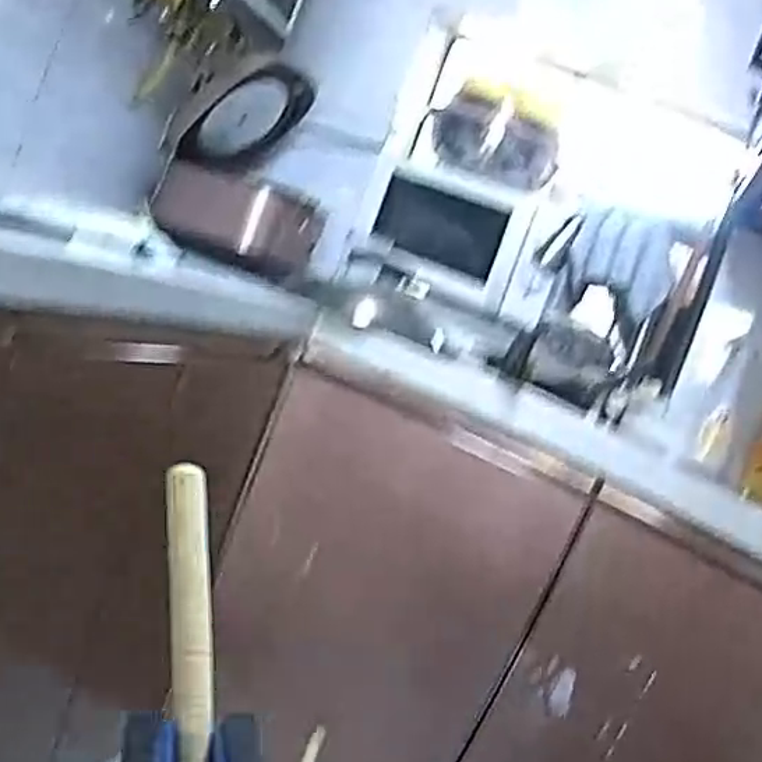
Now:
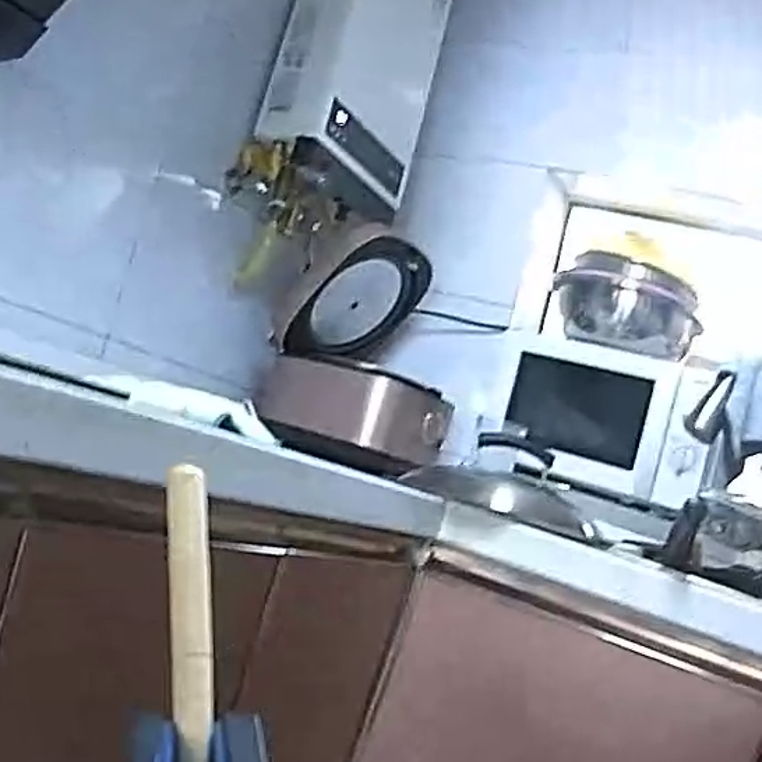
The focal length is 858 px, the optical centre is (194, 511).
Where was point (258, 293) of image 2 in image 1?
[154, 105]
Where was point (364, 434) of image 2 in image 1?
[246, 238]
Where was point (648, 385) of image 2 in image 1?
[505, 214]
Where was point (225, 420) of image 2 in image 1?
[140, 247]
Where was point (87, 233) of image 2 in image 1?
[7, 58]
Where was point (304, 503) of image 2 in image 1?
[200, 320]
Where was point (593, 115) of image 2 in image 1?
out of view
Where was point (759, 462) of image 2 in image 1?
[600, 293]
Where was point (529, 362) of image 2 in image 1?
[398, 182]
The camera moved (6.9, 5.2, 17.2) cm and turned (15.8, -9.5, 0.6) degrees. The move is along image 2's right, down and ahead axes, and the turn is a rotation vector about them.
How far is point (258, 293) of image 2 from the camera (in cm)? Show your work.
Match in image 1: (154, 105)
Lens distortion: too large to triangulate
Depth ≈ 149.1 cm
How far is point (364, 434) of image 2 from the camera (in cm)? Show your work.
Match in image 1: (246, 238)
Lens distortion: too large to triangulate
Depth ≈ 134.1 cm
